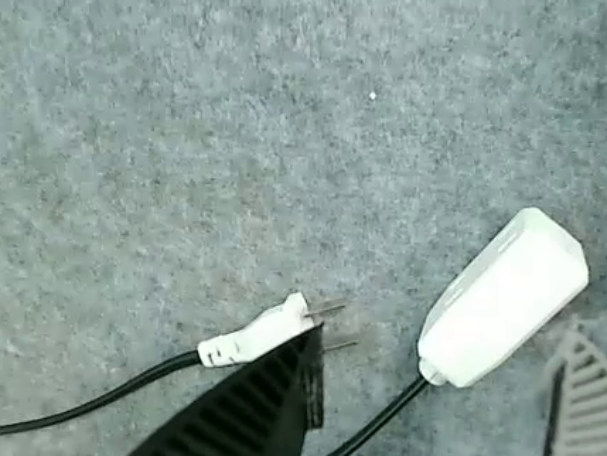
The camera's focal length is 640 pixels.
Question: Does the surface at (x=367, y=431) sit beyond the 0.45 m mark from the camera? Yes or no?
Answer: no

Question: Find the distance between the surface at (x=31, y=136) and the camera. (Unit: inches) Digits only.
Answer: 8.4

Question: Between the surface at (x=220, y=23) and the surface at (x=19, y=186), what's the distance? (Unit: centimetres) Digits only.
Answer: 8.6

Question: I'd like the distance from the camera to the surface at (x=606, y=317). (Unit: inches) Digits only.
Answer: 7.3

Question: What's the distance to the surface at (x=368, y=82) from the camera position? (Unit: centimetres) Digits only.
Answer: 18.6

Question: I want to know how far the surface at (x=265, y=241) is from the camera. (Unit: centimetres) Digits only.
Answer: 20.2

